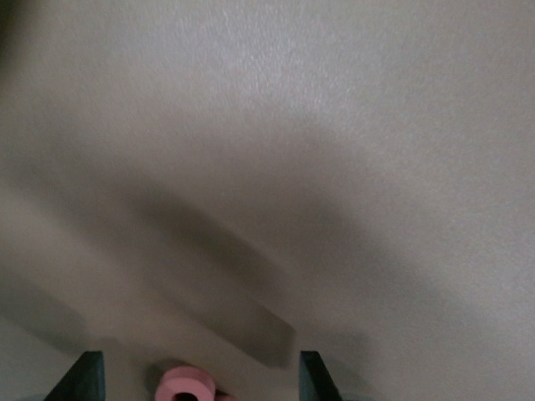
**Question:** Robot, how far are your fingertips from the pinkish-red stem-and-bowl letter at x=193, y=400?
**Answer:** I estimate 18 mm.

